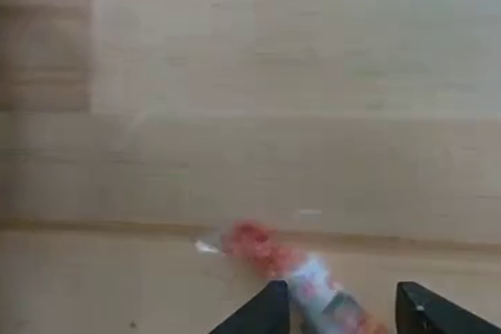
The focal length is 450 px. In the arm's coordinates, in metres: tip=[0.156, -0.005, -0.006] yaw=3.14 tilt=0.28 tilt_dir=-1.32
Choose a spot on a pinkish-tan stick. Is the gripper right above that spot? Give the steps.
Pinkish-tan stick: at (320, 312)
Going straight down, the gripper lands at: (344, 295)
Offset right in the picture ≈ -0.006 m
Offset up in the picture ≈ -0.005 m
Picture right, in the arm's axes = (cos(yaw), sin(yaw)) = (cos(3.14), sin(3.14)) = (-1.000, 0.002)
Picture up, in the arm's axes = (-sin(yaw), cos(yaw)) = (-0.002, -1.000)
Move = offset right × picture right + offset up × picture up = -0.006 × (-1.000, 0.002) + (-0.005) × (-0.002, -1.000) = (0.006, 0.005) m
Target = tip + move = (0.156, -0.005) + (0.006, 0.005) = (0.162, 0.000) m
Distance to move = √(0.006² + 0.005²) = 0.008 m
Lined up (within 0.02 m)? 0.008 < 0.02, so yes
